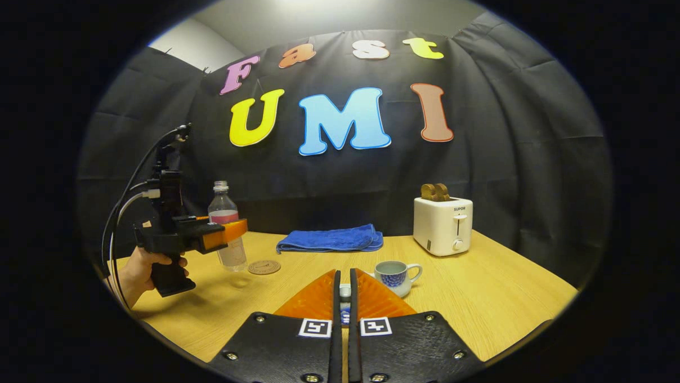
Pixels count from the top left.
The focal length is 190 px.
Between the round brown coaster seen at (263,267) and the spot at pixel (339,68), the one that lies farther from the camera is the spot at pixel (339,68).
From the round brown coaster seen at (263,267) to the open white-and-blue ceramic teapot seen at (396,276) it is 35.0 centimeters.
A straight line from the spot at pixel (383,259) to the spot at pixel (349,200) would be 28.8 centimeters long.
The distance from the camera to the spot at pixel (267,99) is 69.6 centimeters.
